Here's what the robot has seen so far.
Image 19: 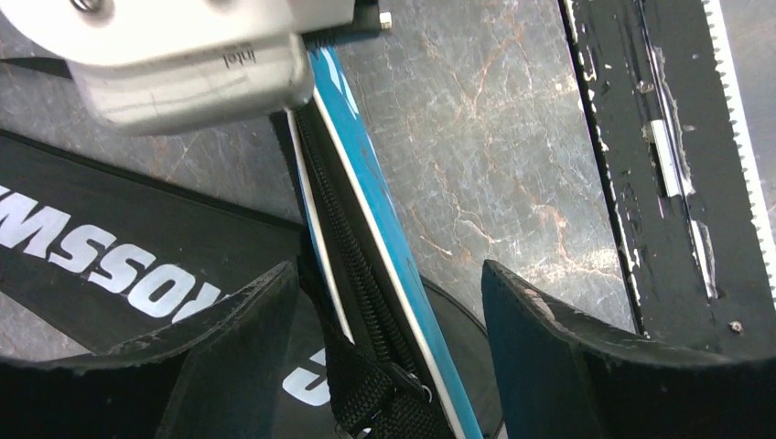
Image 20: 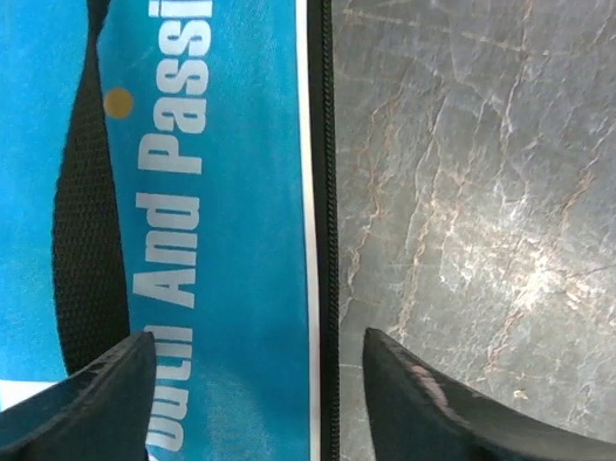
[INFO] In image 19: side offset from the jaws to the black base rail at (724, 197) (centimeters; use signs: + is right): 29.8
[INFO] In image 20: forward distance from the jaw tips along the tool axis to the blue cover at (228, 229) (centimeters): 2.0
